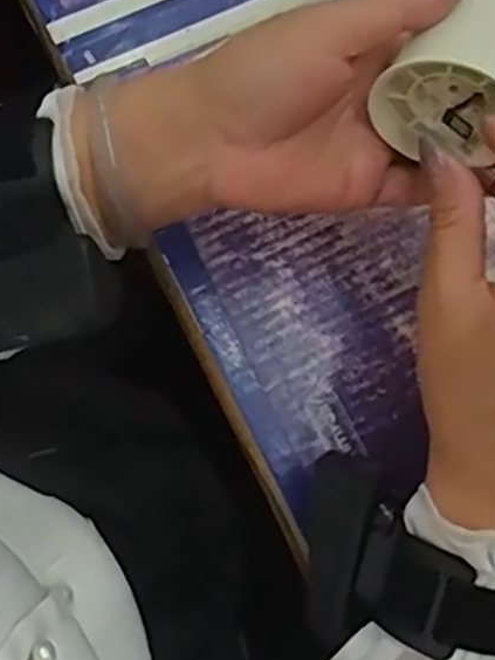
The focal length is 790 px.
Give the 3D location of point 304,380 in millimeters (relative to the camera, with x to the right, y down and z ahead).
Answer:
(26, 23, 373)

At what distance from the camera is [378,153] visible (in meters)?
0.316

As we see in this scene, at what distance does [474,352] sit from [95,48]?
0.251m

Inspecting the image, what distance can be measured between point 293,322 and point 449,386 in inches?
4.65

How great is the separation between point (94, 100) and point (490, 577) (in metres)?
0.220

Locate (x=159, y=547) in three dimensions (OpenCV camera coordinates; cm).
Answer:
(-4.4, 10.5, 39.6)

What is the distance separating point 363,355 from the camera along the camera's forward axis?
1.238 ft

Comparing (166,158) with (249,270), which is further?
(249,270)

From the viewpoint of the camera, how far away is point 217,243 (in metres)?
0.380

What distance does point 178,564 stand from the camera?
400 millimetres

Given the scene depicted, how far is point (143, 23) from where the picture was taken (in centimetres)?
39.5

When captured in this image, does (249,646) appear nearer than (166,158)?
No

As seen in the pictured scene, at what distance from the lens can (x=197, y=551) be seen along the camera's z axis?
0.406 meters

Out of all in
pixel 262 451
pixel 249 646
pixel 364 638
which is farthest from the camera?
pixel 249 646

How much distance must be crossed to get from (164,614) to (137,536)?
3.9 cm

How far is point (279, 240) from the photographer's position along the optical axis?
15.12 inches

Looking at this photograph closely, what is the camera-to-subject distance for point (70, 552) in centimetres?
36.3

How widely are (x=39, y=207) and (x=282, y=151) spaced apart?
0.313ft

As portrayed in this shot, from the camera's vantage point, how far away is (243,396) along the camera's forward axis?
36.9 cm

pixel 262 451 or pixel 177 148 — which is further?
pixel 262 451

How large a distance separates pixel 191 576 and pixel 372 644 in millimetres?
130

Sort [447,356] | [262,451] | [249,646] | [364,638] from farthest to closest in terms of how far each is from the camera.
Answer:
1. [249,646]
2. [262,451]
3. [364,638]
4. [447,356]

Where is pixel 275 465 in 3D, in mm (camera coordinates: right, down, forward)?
(12, 61, 367)
